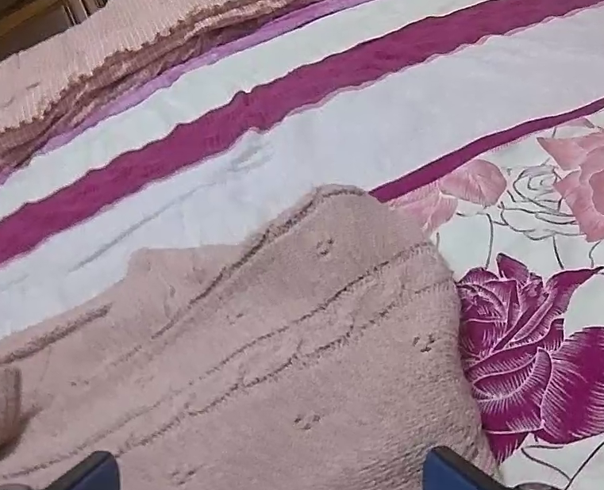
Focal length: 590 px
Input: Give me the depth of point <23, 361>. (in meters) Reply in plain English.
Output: Looking through the camera, point <23, 361> is about 0.317 m away.
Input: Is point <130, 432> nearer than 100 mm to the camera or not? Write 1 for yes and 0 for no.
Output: 0
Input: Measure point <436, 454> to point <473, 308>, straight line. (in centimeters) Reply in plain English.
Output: A string stretched from point <436, 454> to point <473, 308> would measure 10.7 cm.
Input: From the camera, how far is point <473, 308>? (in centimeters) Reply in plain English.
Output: Along the camera's viewing axis, point <473, 308> is 21.4 cm out.
